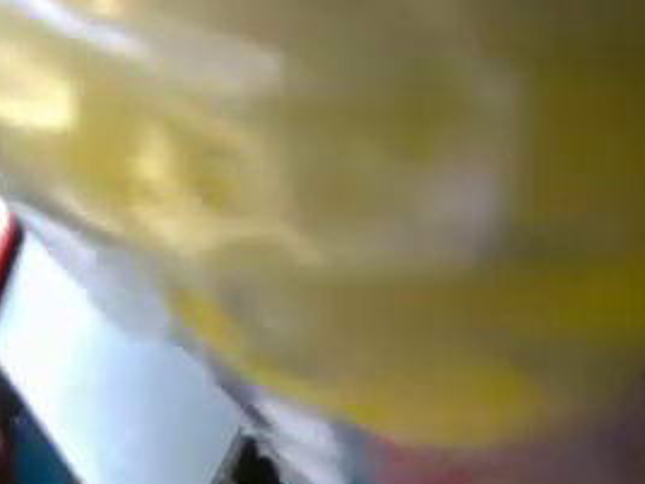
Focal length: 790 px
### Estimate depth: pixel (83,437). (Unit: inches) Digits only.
11.0

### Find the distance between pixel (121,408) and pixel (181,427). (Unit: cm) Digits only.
2.6

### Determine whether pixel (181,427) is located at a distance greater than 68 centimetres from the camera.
no

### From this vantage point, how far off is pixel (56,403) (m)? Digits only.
0.295

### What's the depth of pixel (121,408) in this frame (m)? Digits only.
0.286

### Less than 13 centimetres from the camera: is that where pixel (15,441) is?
no

